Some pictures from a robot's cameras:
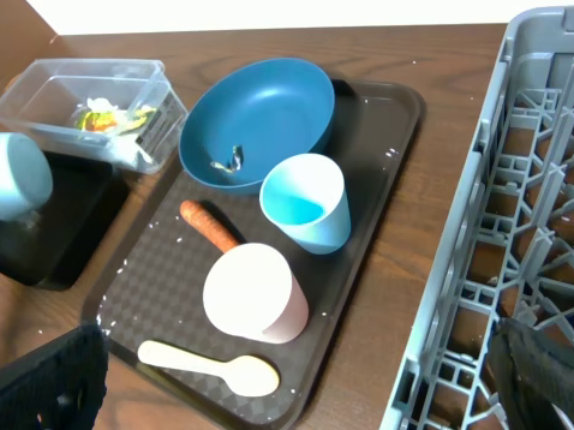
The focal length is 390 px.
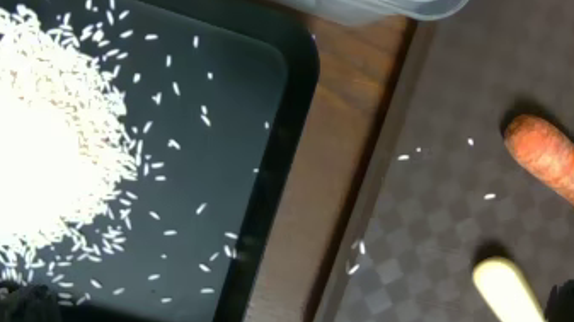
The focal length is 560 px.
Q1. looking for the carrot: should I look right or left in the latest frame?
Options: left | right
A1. right

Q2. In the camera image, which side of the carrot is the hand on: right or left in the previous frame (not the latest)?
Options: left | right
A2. right

